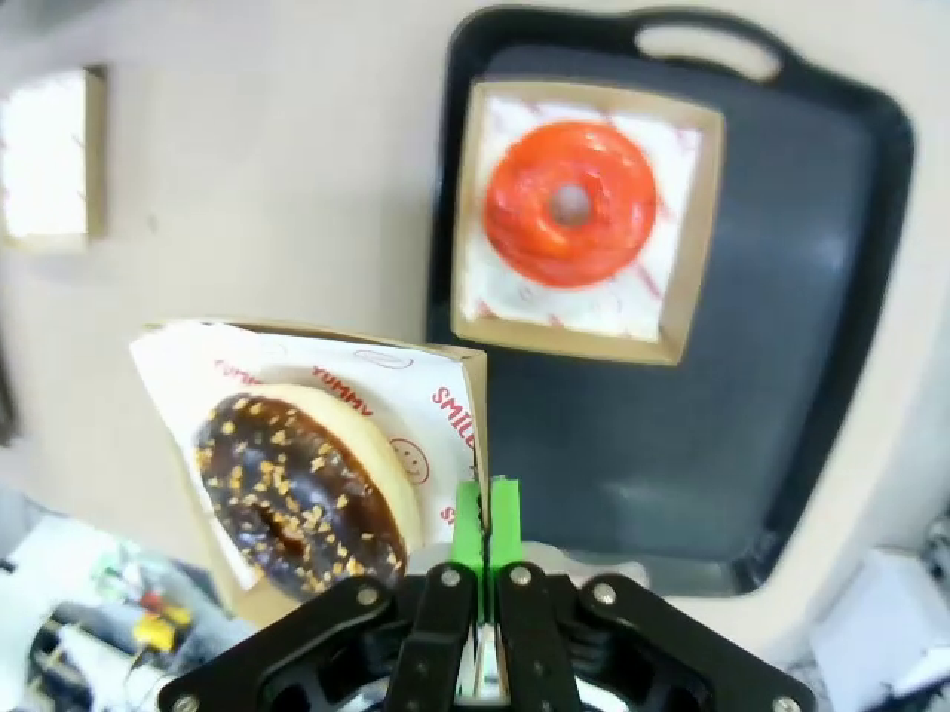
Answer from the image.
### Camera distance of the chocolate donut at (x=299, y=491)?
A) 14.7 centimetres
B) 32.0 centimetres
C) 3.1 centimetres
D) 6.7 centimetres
A

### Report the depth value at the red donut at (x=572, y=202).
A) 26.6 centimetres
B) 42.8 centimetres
A

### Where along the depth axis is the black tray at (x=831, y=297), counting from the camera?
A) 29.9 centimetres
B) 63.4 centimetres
A

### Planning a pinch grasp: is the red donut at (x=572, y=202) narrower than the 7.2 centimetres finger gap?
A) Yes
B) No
B

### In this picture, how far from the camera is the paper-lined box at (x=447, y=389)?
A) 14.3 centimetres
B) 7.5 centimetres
A

